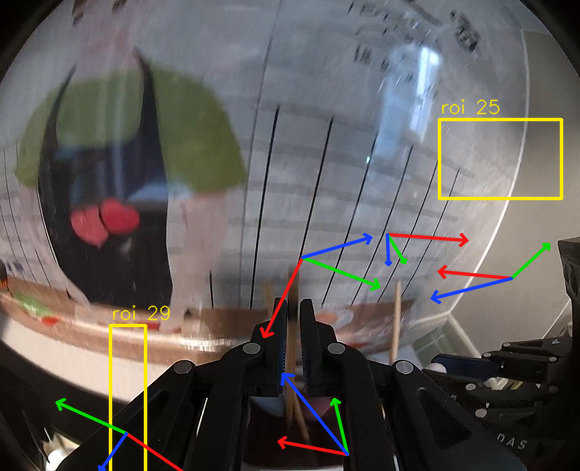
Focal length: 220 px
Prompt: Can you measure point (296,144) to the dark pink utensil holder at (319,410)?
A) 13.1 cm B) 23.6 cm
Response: B

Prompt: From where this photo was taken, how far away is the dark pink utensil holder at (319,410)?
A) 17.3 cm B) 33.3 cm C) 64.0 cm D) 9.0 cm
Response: A

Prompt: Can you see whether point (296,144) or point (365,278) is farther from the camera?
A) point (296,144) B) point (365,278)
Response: B

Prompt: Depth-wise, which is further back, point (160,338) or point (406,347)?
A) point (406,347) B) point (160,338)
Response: A

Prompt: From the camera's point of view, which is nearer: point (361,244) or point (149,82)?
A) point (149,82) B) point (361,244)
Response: A

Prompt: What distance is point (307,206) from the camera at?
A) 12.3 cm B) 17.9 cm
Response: B

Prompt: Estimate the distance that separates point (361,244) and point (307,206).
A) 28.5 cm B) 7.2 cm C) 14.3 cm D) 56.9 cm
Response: B

